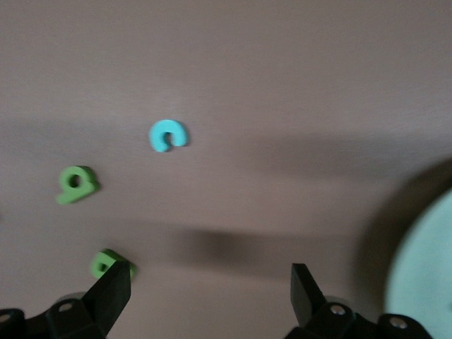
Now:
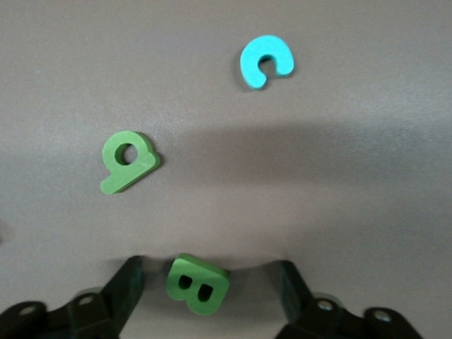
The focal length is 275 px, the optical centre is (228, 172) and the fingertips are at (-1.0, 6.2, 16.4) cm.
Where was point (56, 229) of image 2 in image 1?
[28, 220]
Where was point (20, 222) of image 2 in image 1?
[7, 212]
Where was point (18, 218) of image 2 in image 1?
[5, 209]
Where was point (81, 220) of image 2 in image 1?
[41, 217]
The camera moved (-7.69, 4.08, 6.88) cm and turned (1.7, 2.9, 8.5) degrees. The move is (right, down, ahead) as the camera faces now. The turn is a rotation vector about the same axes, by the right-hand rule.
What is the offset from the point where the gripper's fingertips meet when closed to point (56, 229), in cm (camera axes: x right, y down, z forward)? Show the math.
Match in image 1: (28, 220)
Lens distortion: small
Without the rotation = (28, 220) rotated by (-1.7, -2.9, -8.5) degrees = (15, 262)
Shift in x = 15 − 56 = -41 px
Pixels from centre = 15 − 228 = -213 px
Depth = (focal length × move right − pixels from centre × move ahead) / shift = (275 × (-7.69) − (-213) × 6.88) / (-41) = (-2114.75 − (-1465.44)) / (-41) = -649.31 / (-41) = 15.8 cm
Right of the camera ≈ -10.0 cm
Down from the camera ≈ 3.3 cm
From the fingertips = (right, down, depth) − fingertips = (-10.0, 3.3, 15.8) − (-1.0, 6.2, 16.4) = (-9.0, -2.9, -0.6) cm
Is that point where the fingertips would close? no
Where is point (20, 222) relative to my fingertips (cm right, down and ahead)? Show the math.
Match in image 1: (7, 212)
Lens distortion: small
Without the rotation = (7, 212) rotated by (-1.7, -2.9, -8.5) degrees = (-9, 257)
Shift in y = 257 − 222 = 35 px
Pixels from centre = 257 − 172 = 85 px
Depth = (focal length × move down − pixels from centre × move ahead) / shift = (275 × 4.08 − 85 × 6.88) / 35 = (1122 − 584.8) / 35 = 537.2 / 35 = 15.3 cm
Right of the camera = (x − centre x) × depth / focal length = (20 − 228) × 15.3 / 275 = -11.6 cm
Down from the camera = (y − centre y) × depth / focal length = (222 − 172) × 15.3 / 275 = 2.8 cm
From the fingertips = (right, down, depth) − fingertips = (-11.6, 2.8, 15.3) − (-1.0, 6.2, 16.4) = (-10.6, -3.4, -1.1) cm
Is that point where the fingertips would close? no
